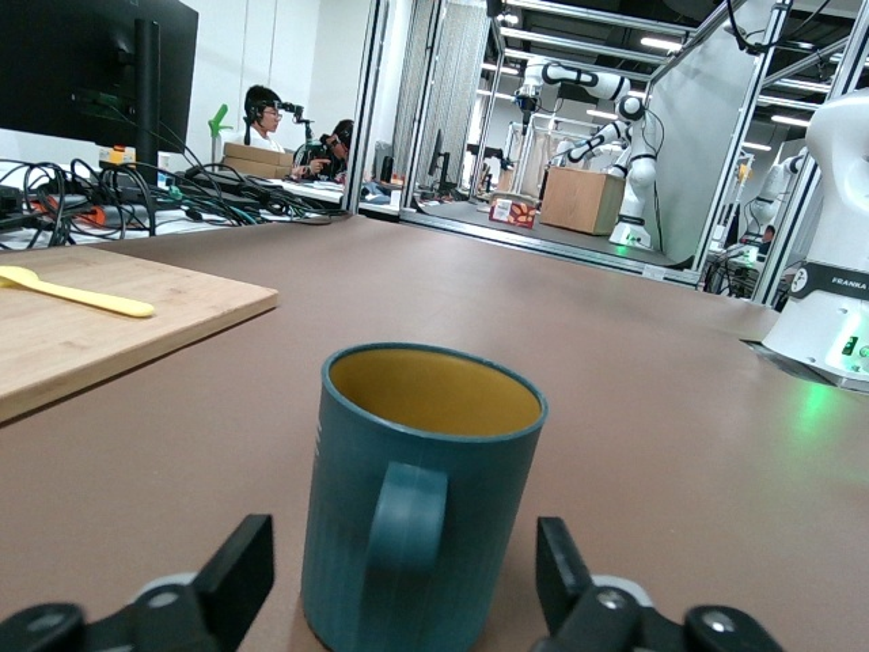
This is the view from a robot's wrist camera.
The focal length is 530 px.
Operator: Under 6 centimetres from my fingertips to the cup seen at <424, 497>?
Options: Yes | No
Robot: Yes
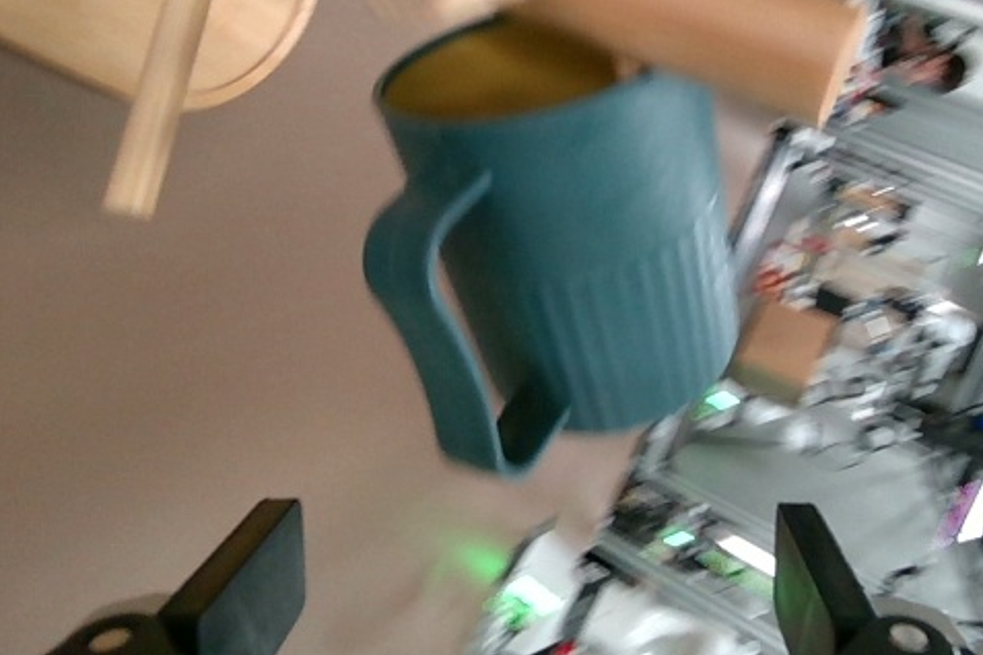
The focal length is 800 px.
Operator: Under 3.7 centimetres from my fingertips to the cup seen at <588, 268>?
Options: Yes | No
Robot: No
